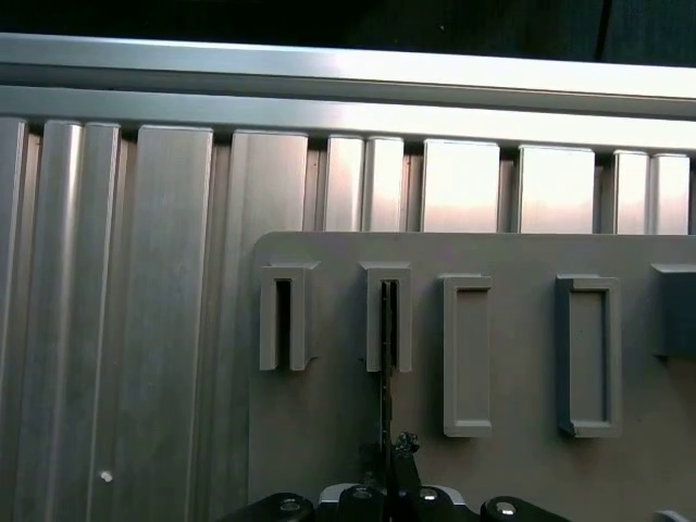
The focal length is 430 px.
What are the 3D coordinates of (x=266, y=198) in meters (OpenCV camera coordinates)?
(-0.032, -0.028, 0.175)

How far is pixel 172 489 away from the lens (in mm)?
172

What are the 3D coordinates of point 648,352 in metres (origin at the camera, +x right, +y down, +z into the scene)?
(0.119, 0.034, 0.168)

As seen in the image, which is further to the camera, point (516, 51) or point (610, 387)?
point (516, 51)

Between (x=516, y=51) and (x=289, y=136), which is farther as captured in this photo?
(x=516, y=51)

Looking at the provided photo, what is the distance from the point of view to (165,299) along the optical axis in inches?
6.84

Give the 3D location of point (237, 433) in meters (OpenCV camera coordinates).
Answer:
(-0.044, 0.067, 0.173)

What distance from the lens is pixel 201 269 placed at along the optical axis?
17.4 cm

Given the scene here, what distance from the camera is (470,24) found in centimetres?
99.6

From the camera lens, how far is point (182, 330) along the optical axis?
0.173m

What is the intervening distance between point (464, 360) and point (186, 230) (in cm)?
12.1

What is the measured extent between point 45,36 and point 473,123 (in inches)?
7.09

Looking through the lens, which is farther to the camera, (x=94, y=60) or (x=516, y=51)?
(x=516, y=51)

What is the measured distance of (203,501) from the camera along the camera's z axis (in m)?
0.172

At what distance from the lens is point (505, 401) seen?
0.549 feet

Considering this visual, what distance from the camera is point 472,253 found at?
16.8 cm

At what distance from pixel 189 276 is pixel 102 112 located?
0.252 ft

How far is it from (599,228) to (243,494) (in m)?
0.181

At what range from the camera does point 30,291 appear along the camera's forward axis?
0.174m

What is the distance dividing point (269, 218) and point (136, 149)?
6.3 cm

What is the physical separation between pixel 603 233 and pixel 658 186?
1.18 inches
